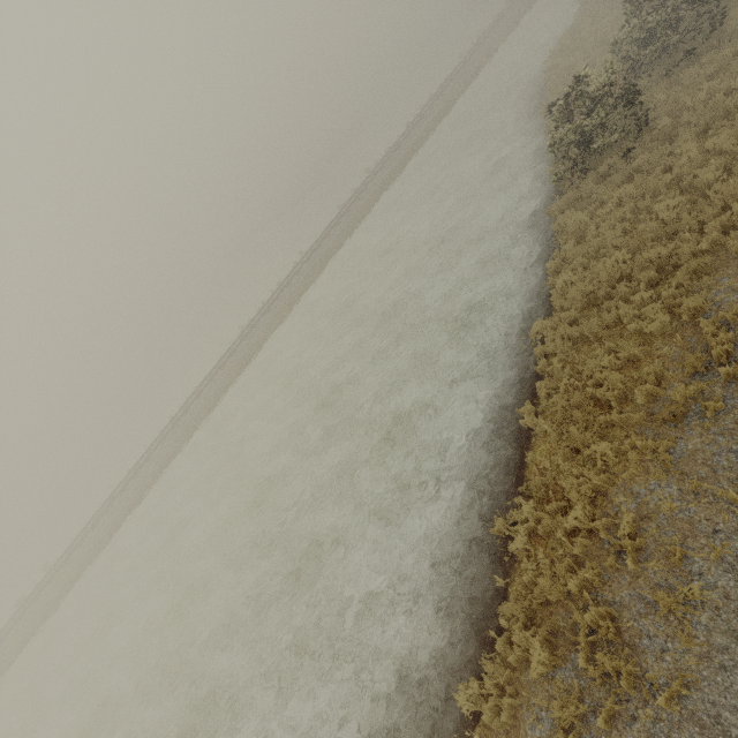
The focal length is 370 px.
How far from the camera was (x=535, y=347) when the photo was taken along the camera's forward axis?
35.1 feet

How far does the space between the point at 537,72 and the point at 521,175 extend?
1298 cm

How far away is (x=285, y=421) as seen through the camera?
19.1m

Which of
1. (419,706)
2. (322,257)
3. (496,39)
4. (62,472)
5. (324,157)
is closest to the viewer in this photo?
(419,706)

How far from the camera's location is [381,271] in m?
22.3

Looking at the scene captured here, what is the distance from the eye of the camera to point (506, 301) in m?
12.9

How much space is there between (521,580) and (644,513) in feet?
8.55

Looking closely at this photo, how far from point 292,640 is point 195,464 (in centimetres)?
1669

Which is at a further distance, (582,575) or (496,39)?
(496,39)

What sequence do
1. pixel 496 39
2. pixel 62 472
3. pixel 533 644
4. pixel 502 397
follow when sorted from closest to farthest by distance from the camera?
pixel 533 644 < pixel 502 397 < pixel 496 39 < pixel 62 472

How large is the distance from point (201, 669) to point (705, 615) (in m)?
14.3

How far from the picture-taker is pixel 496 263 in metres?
14.8

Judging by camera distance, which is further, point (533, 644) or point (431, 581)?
point (431, 581)

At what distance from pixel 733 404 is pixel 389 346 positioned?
1154 cm

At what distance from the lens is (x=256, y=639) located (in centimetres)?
1160

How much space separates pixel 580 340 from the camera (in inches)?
384

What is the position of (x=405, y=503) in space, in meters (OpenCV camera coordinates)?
(1.06, 3.92, 10.77)

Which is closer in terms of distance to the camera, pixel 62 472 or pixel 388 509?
pixel 388 509

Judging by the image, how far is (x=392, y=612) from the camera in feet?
29.5

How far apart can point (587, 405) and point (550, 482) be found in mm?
2068
